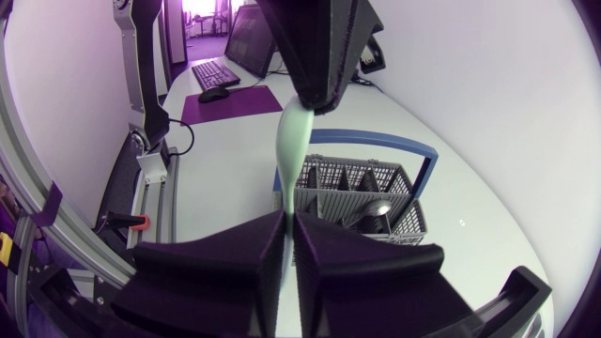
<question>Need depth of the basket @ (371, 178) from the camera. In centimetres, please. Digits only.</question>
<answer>34.8</answer>
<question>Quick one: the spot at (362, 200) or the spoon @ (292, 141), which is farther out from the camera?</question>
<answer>spot at (362, 200)</answer>
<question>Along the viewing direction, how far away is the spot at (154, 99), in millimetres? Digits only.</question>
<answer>325</answer>
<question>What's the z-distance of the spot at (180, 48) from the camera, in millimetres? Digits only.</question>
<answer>3622</answer>
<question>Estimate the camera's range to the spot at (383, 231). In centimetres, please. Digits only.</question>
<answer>26.8</answer>
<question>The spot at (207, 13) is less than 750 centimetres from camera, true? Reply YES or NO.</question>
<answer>YES.</answer>
